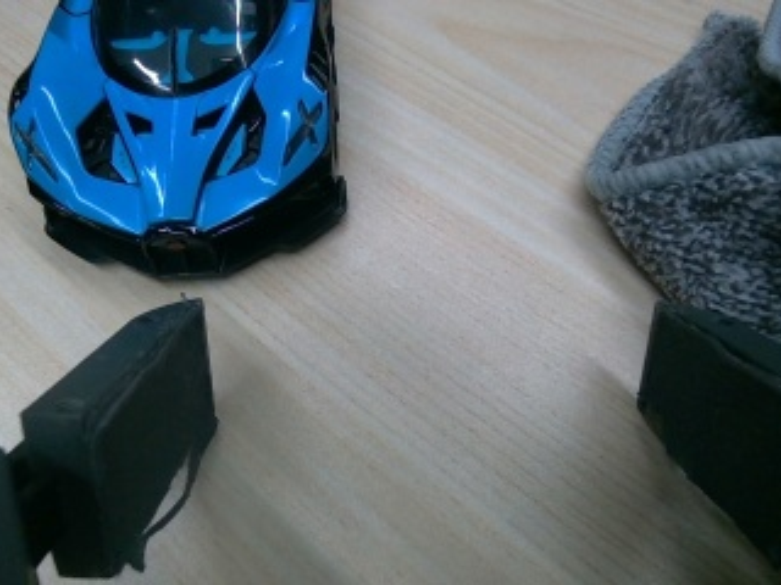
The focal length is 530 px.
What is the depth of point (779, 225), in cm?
9.8
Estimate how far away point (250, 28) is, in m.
0.117
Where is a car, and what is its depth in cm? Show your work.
Pixel: (174, 101)
Edge pixels: (13, 138), (335, 138)
Apparent size = 335 - 13 = 322 px
True size ~ 6.8 cm
Distance from the camera = focal length * true size / apparent size = 530 * 6.8 / 322 = 11.2 cm
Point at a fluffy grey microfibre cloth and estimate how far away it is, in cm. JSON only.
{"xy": [743, 166], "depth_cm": 10.3}
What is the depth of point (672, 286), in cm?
10.8
